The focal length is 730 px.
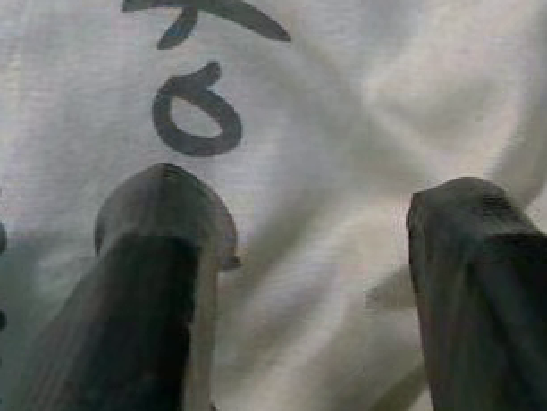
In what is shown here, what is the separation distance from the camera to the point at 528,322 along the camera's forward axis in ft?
0.224

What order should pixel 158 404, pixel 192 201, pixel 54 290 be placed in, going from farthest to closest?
1. pixel 54 290
2. pixel 192 201
3. pixel 158 404

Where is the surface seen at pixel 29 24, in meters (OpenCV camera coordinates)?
(-0.045, -0.034, 0.133)

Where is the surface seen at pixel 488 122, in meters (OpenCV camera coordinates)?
(0.039, -0.015, 0.132)

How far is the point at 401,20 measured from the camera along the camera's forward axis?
141 millimetres

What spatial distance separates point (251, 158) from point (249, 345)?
3.4 cm

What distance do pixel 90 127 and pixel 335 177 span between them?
0.045 metres

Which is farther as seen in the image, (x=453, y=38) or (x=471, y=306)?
(x=453, y=38)

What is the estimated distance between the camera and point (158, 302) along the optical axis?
2.70 inches

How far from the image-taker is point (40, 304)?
0.425 feet

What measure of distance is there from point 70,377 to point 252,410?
0.076m

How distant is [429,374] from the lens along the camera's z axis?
114 millimetres

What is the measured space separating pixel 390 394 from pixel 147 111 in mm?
68

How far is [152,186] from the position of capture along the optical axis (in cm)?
11.3

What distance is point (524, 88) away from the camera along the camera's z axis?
13.1cm

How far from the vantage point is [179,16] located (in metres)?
0.137

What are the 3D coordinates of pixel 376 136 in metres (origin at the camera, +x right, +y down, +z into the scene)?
(0.019, -0.013, 0.137)

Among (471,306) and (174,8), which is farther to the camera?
(174,8)

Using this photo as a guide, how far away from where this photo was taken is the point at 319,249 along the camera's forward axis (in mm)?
132

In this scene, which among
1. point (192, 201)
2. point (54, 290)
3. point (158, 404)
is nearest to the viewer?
point (158, 404)

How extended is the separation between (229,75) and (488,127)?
4.8 centimetres

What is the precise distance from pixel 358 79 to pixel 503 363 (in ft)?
0.263

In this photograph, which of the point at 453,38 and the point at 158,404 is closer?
the point at 158,404
